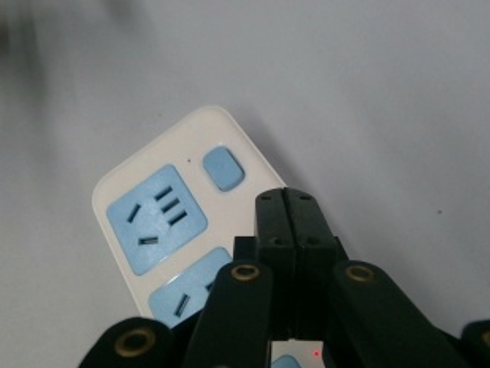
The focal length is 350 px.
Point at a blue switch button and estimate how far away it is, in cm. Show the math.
Pixel: (221, 168)
Opposite edges: (211, 176), (236, 160)
Span in the image = √((236 − 211)² + (176 − 160)²) = 30 px
True span ≈ 1.2 cm
Distance = focal length × true span / span in the image = 350 × 1.2 / 30 = 14.0 cm
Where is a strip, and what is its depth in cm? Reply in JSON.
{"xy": [148, 218], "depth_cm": 13.6}
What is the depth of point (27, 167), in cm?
20.1
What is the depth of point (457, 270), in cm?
12.9
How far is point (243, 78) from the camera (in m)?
0.18
